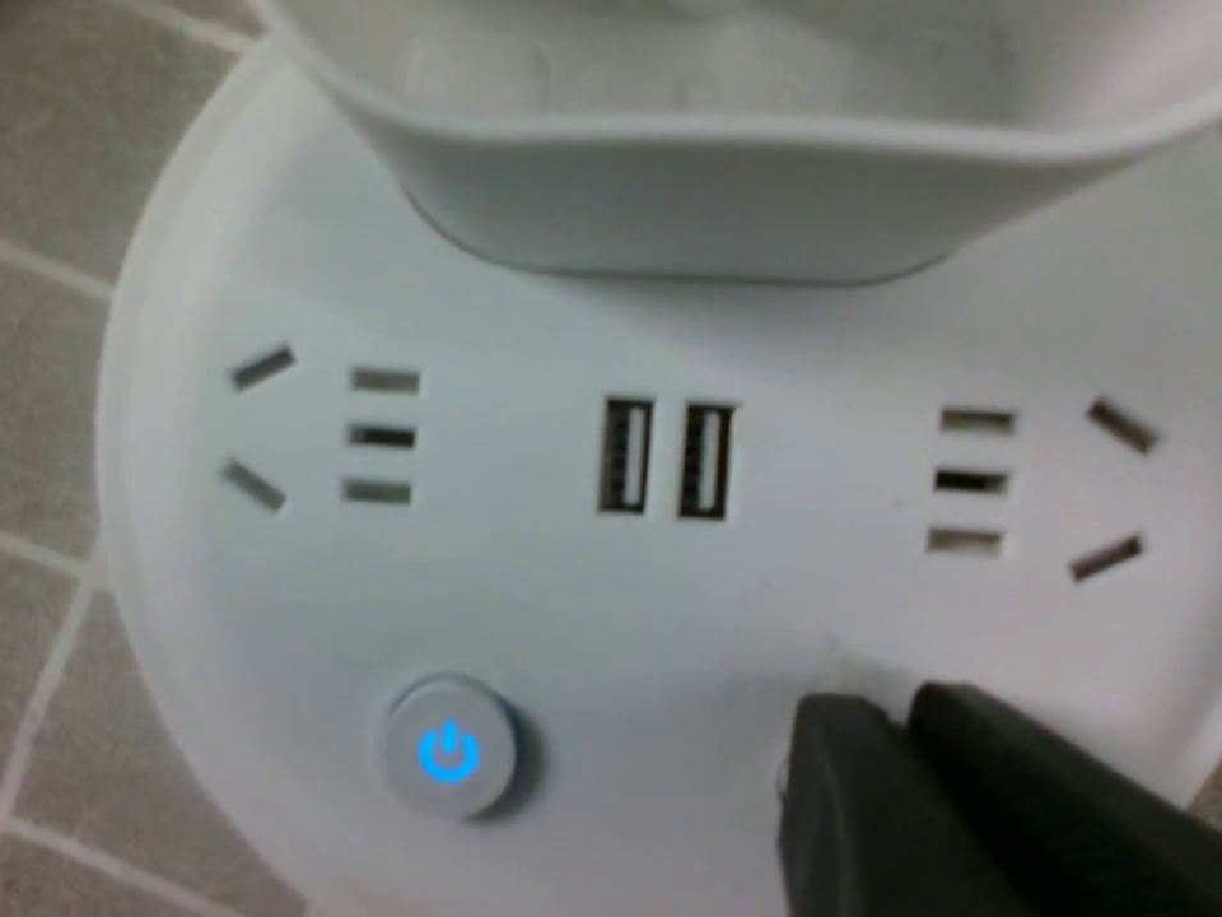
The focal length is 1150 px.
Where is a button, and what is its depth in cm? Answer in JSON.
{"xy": [452, 736], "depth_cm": 12.8}
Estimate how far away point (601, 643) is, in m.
0.13
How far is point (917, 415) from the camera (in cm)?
12.4
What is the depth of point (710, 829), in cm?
12.9
